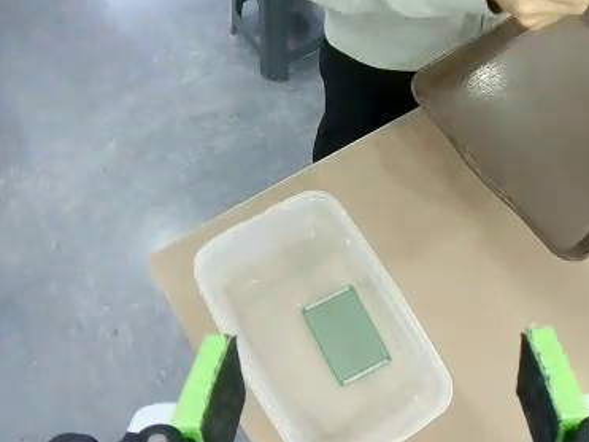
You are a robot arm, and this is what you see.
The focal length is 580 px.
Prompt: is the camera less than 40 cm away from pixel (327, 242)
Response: No.

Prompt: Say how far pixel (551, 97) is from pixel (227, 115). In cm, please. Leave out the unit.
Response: 132.3

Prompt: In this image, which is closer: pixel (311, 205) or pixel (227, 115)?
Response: pixel (311, 205)

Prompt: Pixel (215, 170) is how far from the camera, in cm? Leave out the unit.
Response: 181.6

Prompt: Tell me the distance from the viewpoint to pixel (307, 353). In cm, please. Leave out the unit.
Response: 76.5

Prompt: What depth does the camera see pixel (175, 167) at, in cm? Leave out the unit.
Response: 182.1

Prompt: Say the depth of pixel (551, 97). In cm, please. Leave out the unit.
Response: 70.2

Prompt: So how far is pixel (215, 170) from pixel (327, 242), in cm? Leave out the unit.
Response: 106.2

